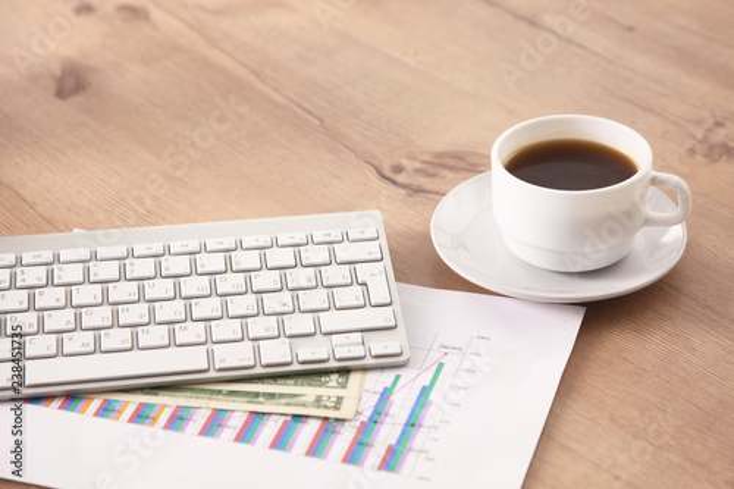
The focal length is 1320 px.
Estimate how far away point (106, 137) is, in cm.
85.2
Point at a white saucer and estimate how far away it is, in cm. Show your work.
Position in the image: (536, 284)
Opposite edges: (430, 234), (668, 269)
Apparent size = sqrt((668 - 430)^2 + (269 - 234)^2) = 241 px
True size ≈ 13.2 cm
Distance = focal length * true size / apparent size = 1320 * 13.2 / 241 = 72.3 cm
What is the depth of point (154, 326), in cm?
68.6
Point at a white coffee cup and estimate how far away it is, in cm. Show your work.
Position in the image: (577, 210)
Opposite edges: (492, 200), (690, 197)
Apparent size = sqrt((690 - 492)^2 + (200 - 197)^2) = 198 px
True size ≈ 10.5 cm
Distance = focal length * true size / apparent size = 1320 * 10.5 / 198 = 70.0 cm
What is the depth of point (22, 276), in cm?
70.9
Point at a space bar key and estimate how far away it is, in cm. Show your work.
Position in the image: (116, 366)
Opposite edges: (25, 373), (207, 357)
Apparent size = sqrt((207 - 25)^2 + (373 - 357)^2) = 183 px
True size ≈ 9.3 cm
Distance = focal length * true size / apparent size = 1320 * 9.3 / 183 = 67.1 cm
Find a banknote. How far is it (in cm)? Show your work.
Position in the image: (262, 394)
Opposite edges: (97, 397), (361, 391)
Apparent size = sqrt((361 - 97)^2 + (397 - 391)^2) = 264 px
True size ≈ 13.3 cm
Distance = focal length * true size / apparent size = 1320 * 13.3 / 264 = 66.5 cm
